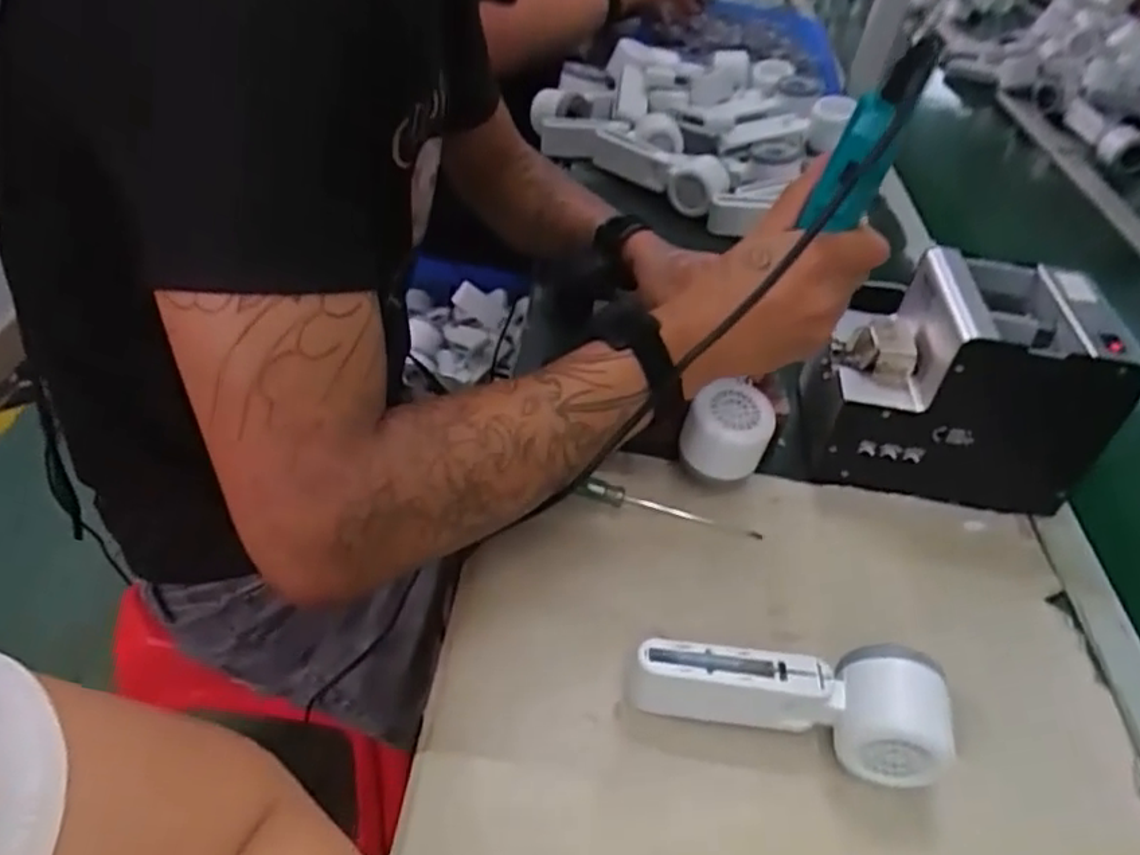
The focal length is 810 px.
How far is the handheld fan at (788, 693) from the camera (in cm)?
43.3
